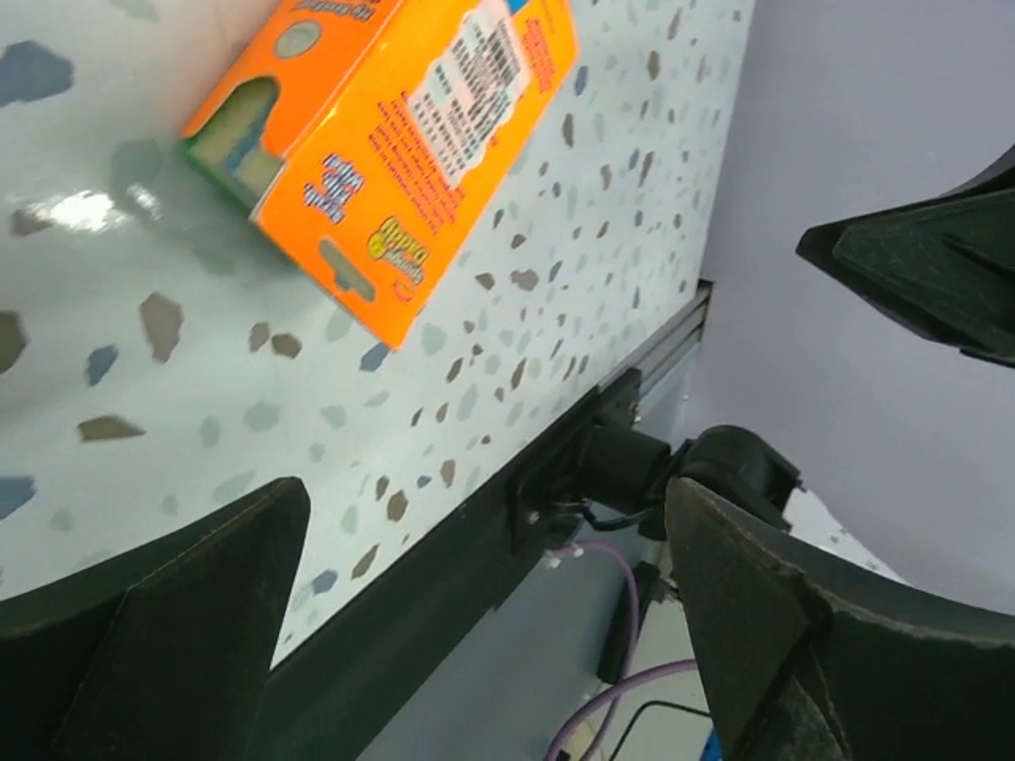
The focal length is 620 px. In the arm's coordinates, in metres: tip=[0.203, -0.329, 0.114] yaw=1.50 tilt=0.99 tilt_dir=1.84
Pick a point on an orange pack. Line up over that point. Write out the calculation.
Orange pack: pixel (368, 122)
Spot straight below the gripper: (223, 362)
Error right in the picture ~ 0.027 m
Error up in the picture ~ 0.073 m
Picture right, in the arm's axes = (cos(yaw), sin(yaw)) = (cos(1.50), sin(1.50)) = (0.071, 0.997)
Picture up, in the arm's axes = (-sin(yaw), cos(yaw)) = (-0.997, 0.071)
Move = error right * picture right + error up * picture up = 0.027 * (0.071, 0.997) + 0.073 * (-0.997, 0.071) = (-0.071, 0.032) m
Target = tip + move = (0.203, -0.329) + (-0.071, 0.032) = (0.132, -0.297) m
Distance to move = sqrt((-0.071)**2 + 0.032**2) = 0.078 m
Already lined up (within 0.02 m)? 0.078 >= 0.02, so no
